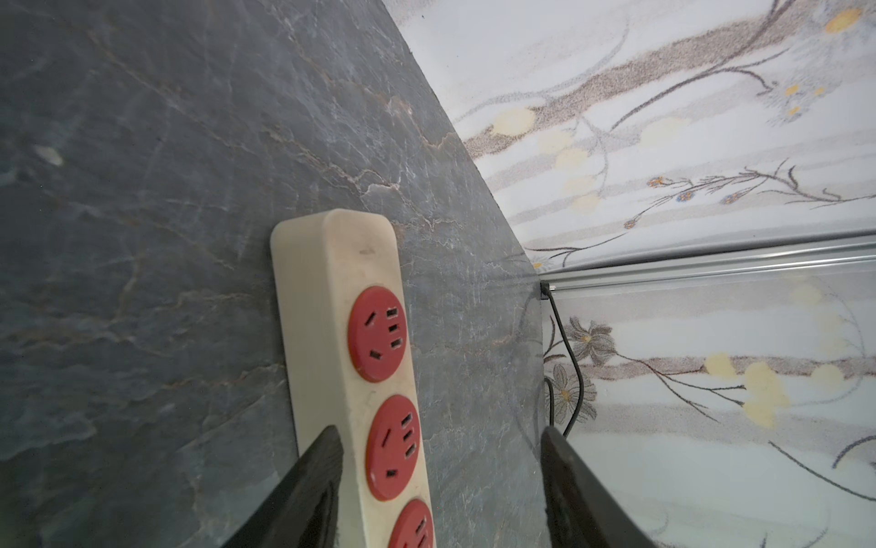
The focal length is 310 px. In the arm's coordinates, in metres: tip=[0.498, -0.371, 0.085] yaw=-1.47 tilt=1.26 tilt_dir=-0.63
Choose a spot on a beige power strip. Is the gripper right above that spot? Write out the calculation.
Beige power strip: pixel (333, 250)
Going straight down, the gripper lands at: (356, 435)
Offset right in the image: about -0.021 m
Offset up in the image: about 0.058 m
Image right, in the arm's axes = (cos(yaw), sin(yaw)) = (cos(-1.47), sin(-1.47)) = (0.101, -0.995)
Image up, in the arm's axes = (-sin(yaw), cos(yaw)) = (0.995, 0.101)
Move = offset right * image right + offset up * image up = -0.021 * (0.101, -0.995) + 0.058 * (0.995, 0.101) = (0.056, 0.027) m
Goal = tip + move = (0.498, -0.371) + (0.056, 0.027) = (0.554, -0.344) m
Length of the move = sqrt(0.056^2 + 0.027^2) = 0.062 m
Lined up (within 0.02 m)? 0.062 >= 0.02, so no
